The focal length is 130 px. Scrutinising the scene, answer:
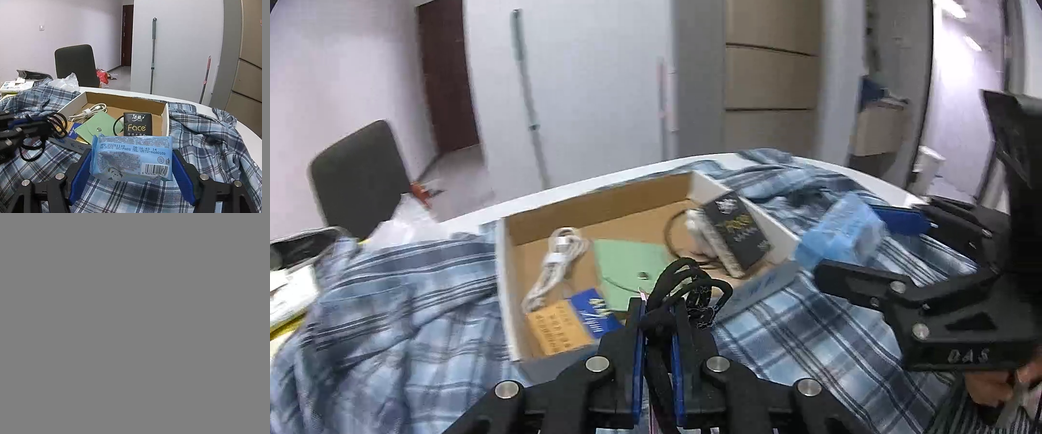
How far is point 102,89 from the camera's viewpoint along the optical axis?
19.94 inches

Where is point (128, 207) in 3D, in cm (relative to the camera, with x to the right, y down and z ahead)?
(-0.4, 13.9, 13.9)

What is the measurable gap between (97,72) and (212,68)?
207.8cm

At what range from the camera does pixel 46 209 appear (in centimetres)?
10.9

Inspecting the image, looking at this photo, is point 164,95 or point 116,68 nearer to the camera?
point 164,95

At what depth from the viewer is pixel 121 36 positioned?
3.771 meters

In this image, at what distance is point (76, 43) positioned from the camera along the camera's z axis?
2.061 metres

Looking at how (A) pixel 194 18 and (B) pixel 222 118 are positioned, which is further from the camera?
(A) pixel 194 18

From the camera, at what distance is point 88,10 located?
80.35 inches

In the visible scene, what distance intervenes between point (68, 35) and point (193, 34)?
1953 mm

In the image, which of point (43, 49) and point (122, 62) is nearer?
point (43, 49)

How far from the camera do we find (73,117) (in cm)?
27.8

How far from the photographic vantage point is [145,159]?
95 mm

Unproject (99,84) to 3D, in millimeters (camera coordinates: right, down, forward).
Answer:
(-344, -242, 1344)

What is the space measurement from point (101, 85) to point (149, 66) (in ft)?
4.536

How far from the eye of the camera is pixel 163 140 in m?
0.109

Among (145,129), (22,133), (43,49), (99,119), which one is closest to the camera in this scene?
(22,133)

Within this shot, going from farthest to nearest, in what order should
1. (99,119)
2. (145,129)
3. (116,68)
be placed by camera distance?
1. (116,68)
2. (99,119)
3. (145,129)

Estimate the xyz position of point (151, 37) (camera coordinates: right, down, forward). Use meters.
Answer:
(0.216, -0.729, 1.198)

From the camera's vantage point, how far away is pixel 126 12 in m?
3.314

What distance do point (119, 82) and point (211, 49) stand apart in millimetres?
2162

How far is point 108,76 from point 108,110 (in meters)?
2.749

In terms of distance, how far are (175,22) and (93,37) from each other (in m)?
2.082
